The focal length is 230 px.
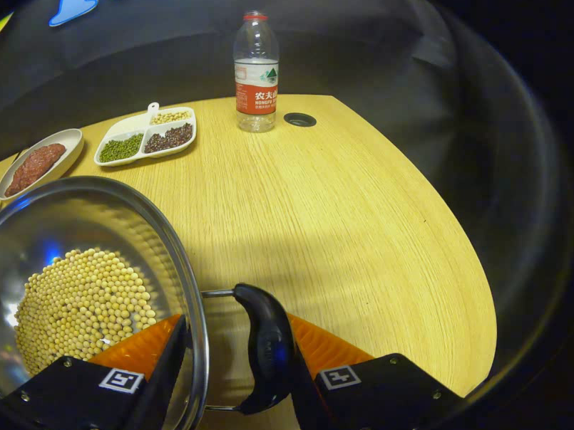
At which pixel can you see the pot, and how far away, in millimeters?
(82, 218), 140 millimeters

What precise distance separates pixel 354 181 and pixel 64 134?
53.3 centimetres

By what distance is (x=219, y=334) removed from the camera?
13.9 cm

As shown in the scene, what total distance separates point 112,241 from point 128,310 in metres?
0.070

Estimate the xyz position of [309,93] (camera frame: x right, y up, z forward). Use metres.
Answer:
(0.072, 0.316, 0.465)

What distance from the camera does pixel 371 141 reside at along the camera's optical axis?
13.75 inches

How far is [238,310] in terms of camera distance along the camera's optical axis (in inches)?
6.09

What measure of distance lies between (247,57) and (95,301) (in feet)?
1.166

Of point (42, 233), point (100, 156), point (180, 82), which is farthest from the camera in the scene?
point (180, 82)

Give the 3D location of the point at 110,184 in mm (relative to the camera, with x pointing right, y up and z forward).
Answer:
(-124, 28, 127)

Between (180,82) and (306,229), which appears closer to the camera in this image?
(306,229)

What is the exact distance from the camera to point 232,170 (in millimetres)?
258

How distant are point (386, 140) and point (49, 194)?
472mm

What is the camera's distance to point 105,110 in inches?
12.79

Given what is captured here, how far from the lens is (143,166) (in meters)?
0.252

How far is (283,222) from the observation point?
0.215 m

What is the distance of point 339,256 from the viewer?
199mm

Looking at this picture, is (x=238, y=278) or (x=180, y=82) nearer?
(x=238, y=278)
